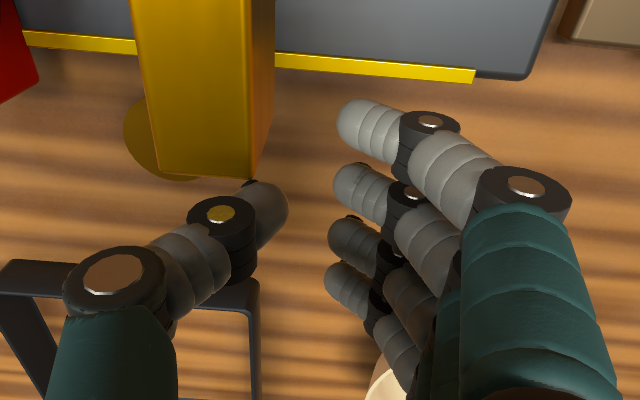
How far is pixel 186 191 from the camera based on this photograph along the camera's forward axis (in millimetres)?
269

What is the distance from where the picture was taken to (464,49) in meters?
0.188

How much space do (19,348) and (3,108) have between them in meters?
0.209

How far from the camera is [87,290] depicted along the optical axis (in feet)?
0.301

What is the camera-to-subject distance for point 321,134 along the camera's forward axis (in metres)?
0.241

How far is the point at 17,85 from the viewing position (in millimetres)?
185

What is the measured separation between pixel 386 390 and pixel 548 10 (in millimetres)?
317

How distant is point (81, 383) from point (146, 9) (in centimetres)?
9.5

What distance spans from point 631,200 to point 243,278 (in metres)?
0.268

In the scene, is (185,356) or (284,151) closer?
(284,151)

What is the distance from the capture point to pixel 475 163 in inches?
3.46

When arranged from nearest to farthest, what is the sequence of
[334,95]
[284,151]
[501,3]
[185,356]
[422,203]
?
[422,203]
[501,3]
[334,95]
[284,151]
[185,356]

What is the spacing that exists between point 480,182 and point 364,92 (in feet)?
0.510

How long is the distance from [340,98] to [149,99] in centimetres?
12.4

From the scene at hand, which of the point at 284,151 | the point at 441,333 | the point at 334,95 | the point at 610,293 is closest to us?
the point at 441,333

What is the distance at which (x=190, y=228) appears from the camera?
0.113 meters

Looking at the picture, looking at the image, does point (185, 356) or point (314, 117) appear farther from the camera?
point (185, 356)

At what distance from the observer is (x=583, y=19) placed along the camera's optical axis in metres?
0.184

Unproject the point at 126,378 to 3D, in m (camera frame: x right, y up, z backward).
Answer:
(-0.037, -0.034, -0.075)

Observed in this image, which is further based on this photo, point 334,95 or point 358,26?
point 334,95

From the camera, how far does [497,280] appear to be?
60 millimetres

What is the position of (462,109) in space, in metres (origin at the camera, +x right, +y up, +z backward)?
(0.082, 0.052, -0.229)

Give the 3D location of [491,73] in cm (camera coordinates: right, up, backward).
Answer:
(8.4, 6.2, -19.5)
